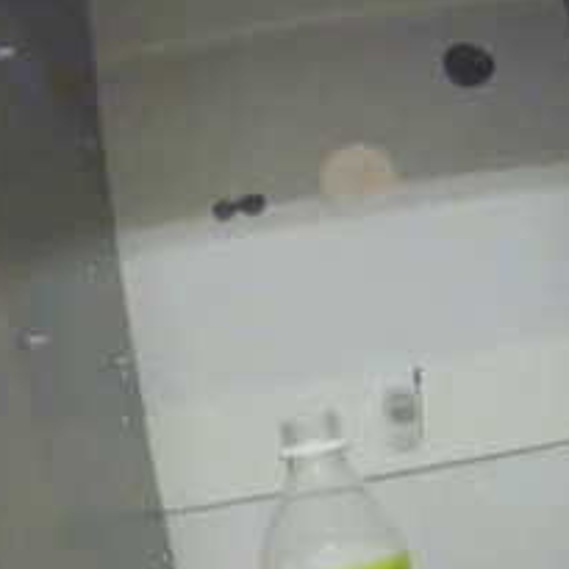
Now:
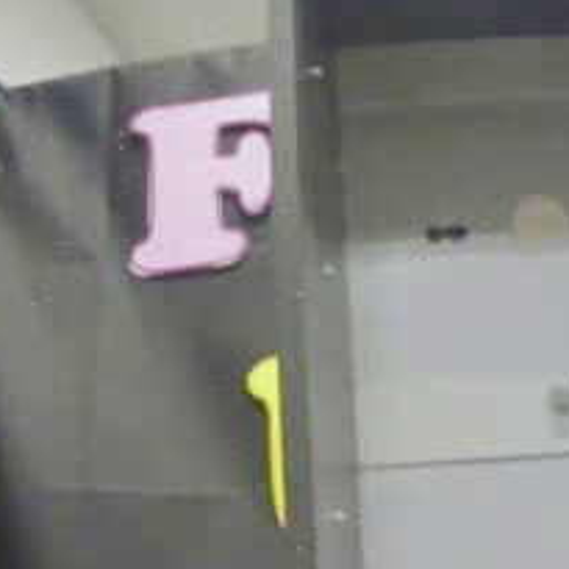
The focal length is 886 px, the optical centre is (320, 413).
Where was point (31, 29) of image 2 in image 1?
out of view
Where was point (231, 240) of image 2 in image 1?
hidden
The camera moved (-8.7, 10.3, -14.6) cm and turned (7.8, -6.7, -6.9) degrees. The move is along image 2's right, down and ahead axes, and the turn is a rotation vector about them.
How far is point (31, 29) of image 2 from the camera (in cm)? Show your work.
Match in image 1: out of view, so can't triangulate
Depth ≈ 250.1 cm
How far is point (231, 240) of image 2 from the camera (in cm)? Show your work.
Match in image 1: hidden, so can't triangulate
Depth ≈ 126.9 cm
